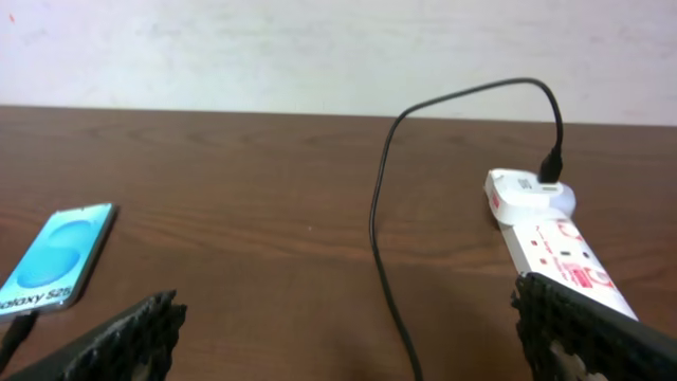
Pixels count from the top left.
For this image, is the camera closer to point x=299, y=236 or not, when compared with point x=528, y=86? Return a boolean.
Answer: True
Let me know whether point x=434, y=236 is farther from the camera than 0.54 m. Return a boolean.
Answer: False
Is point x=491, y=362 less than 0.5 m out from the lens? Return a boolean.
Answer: True
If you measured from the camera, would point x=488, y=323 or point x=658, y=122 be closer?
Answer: Point x=488, y=323 is the nearer one.
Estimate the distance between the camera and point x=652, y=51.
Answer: That's 0.498 m.
